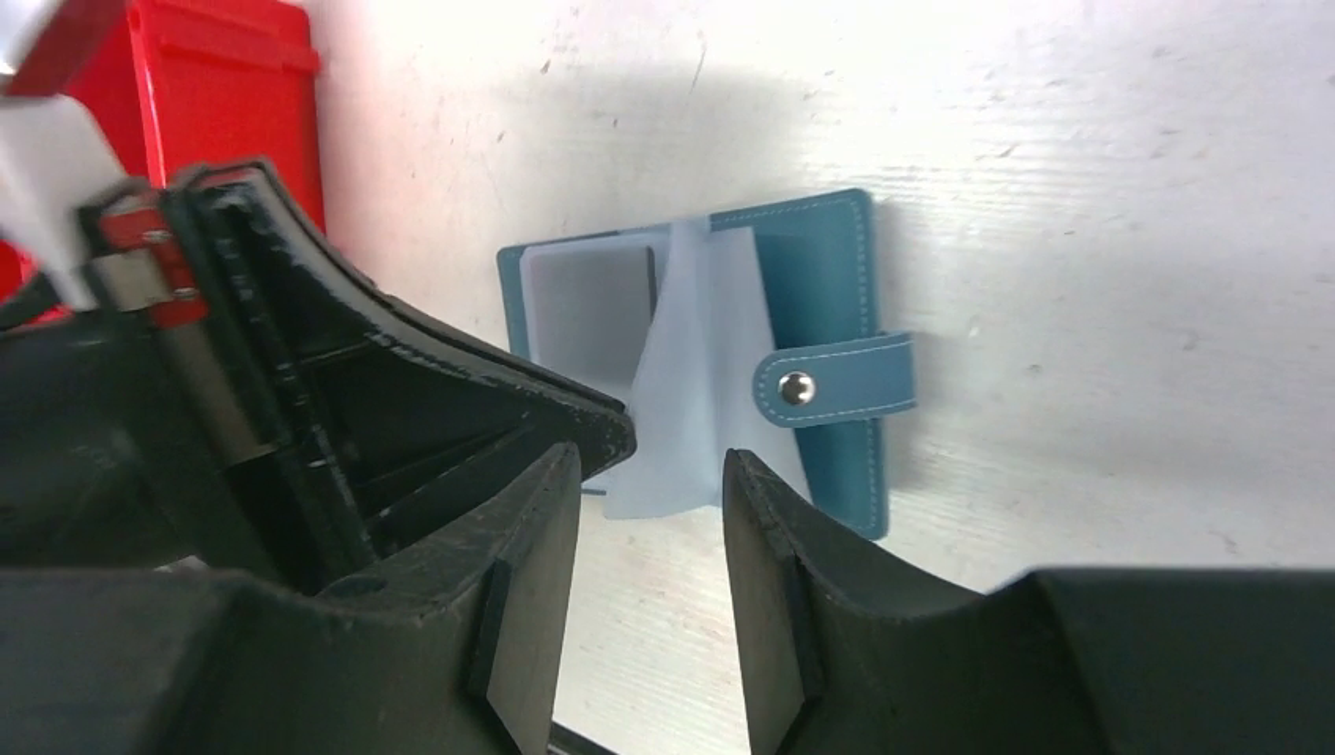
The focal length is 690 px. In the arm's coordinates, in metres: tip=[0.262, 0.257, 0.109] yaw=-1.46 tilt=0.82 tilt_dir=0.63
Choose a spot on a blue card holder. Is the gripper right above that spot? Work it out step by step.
Blue card holder: at (836, 357)
Going straight down, the gripper lands at: (753, 401)
Error right in the image: about 0.024 m
Error up in the image: about 0.014 m
Image right, in the arm's axes = (cos(yaw), sin(yaw)) = (cos(-1.46), sin(-1.46)) = (0.111, -0.994)
Image up, in the arm's axes = (-sin(yaw), cos(yaw)) = (0.994, 0.111)
Move = error right * image right + error up * image up = 0.024 * (0.111, -0.994) + 0.014 * (0.994, 0.111) = (0.017, -0.022) m
Goal = tip + move = (0.262, 0.257) + (0.017, -0.022) = (0.279, 0.235) m
Length of the move = sqrt(0.017^2 + (-0.022)^2) = 0.028 m
Lined up (within 0.02 m)? 0.028 >= 0.02, so no
